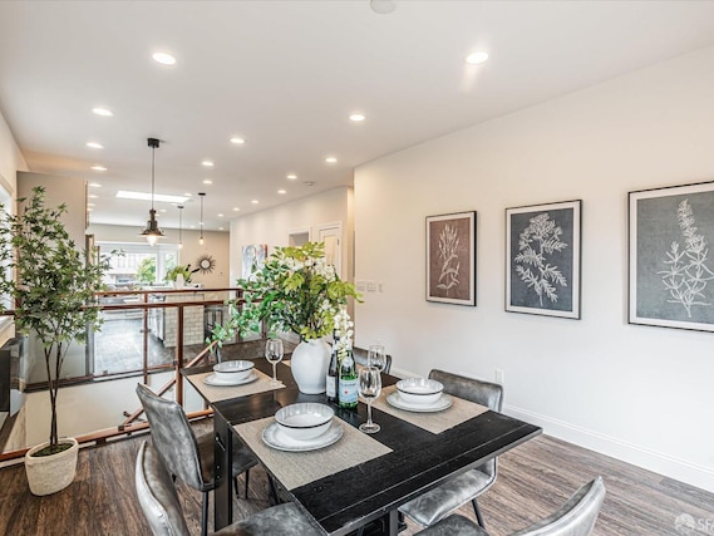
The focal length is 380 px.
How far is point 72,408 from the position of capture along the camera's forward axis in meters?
4.47

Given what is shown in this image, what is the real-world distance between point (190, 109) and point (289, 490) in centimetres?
336

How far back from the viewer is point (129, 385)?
4.83 m

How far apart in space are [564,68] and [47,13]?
3187mm

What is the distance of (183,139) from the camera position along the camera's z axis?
4.25 metres

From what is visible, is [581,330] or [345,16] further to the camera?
[581,330]

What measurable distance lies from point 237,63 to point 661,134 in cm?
293

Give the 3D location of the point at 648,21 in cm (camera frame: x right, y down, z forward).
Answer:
(164, -139, 216)

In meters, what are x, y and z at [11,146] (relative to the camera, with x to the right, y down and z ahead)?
(-3.62, -1.28, 4.01)

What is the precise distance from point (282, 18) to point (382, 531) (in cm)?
259

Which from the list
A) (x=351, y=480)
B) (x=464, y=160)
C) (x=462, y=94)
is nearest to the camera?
(x=351, y=480)

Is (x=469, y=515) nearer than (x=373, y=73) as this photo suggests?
Yes

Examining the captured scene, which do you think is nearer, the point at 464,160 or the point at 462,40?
the point at 462,40

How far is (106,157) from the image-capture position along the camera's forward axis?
16.2 feet

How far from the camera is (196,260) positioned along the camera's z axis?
13.8 metres

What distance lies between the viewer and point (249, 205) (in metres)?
8.72

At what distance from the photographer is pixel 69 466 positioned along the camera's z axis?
243 centimetres

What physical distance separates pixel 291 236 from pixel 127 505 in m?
6.19

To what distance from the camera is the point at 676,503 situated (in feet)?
7.45

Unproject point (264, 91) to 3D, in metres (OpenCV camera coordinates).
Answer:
(-0.74, -1.41, 3.04)

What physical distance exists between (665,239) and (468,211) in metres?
1.61

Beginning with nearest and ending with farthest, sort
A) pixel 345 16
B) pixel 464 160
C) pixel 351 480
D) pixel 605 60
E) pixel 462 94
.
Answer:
pixel 351 480
pixel 345 16
pixel 605 60
pixel 462 94
pixel 464 160

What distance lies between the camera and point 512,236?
11.1ft
